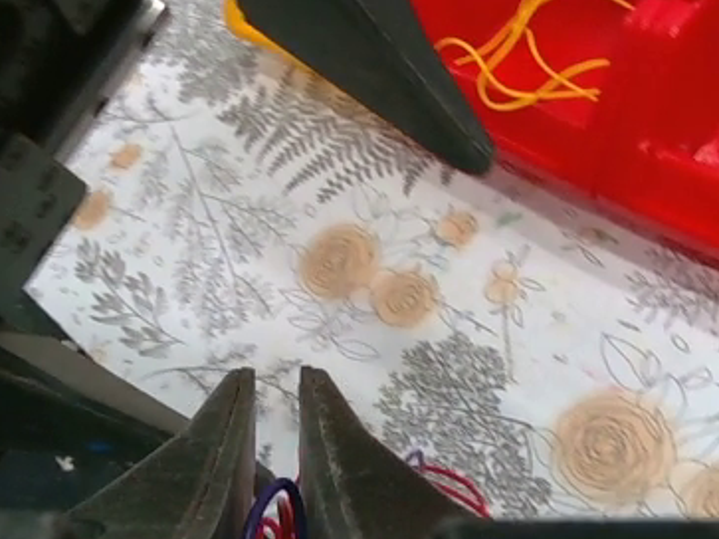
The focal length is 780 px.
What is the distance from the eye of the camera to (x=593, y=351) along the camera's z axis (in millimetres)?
306

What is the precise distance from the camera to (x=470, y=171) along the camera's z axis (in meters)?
0.192

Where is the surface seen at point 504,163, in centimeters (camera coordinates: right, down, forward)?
(6.5, -4.8, 36.2)

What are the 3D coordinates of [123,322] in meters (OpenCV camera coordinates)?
(-0.125, 0.028, 0.401)

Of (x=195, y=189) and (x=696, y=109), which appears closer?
(x=696, y=109)

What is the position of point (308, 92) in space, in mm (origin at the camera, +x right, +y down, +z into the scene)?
(-29, -98, 432)

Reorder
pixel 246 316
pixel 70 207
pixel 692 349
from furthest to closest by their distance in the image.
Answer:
1. pixel 246 316
2. pixel 692 349
3. pixel 70 207

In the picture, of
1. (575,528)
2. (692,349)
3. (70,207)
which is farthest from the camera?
(692,349)

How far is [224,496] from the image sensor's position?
0.282 feet

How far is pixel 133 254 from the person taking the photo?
42.2 centimetres

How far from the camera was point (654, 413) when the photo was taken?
0.287m

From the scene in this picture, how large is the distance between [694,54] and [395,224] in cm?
14.2

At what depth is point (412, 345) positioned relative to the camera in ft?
1.095

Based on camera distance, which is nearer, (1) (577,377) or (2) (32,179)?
(2) (32,179)

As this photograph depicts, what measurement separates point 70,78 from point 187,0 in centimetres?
37.2

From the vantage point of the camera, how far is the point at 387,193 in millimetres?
379

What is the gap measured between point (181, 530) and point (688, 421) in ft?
0.817

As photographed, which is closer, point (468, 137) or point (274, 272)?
point (468, 137)

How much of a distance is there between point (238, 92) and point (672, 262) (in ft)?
0.848

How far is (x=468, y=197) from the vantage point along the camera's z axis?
0.360m

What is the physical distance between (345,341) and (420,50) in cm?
19.9

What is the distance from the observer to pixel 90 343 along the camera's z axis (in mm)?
402

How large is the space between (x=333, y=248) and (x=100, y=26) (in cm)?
20.8
